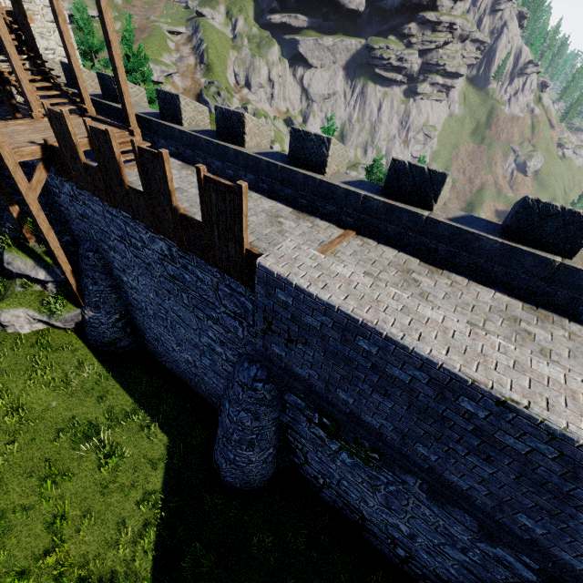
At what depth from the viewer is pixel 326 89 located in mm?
73188

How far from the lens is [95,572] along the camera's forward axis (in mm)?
7766

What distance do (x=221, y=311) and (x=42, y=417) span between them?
27.5 feet

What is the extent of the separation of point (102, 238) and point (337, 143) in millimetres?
8477

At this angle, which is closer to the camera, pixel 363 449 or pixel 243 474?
pixel 363 449

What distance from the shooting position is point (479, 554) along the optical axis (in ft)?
20.0

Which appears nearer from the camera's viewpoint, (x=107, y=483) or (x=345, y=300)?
(x=345, y=300)

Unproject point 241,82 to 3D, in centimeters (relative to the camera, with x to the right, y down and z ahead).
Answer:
(-1138, -4792, 6681)

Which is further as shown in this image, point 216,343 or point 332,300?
point 216,343

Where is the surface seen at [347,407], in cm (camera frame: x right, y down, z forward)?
(105, 218, 548)

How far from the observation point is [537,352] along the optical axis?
5.37 m

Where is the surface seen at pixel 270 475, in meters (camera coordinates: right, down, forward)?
(-0.72, 6.17, 9.80)

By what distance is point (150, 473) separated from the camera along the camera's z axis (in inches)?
389

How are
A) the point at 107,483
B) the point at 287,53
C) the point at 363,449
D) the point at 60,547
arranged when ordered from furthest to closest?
the point at 287,53 → the point at 107,483 → the point at 60,547 → the point at 363,449

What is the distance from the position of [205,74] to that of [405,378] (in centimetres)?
7065

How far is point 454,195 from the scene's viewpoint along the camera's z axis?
77375 mm

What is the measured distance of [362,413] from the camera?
5277 millimetres

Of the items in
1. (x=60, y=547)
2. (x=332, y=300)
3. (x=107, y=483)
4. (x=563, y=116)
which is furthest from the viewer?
(x=563, y=116)

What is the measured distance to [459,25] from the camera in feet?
220

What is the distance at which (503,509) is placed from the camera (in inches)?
170

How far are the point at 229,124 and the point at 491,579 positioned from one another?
529 inches

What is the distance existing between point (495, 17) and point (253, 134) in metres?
111

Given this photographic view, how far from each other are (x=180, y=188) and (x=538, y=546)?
11057 mm
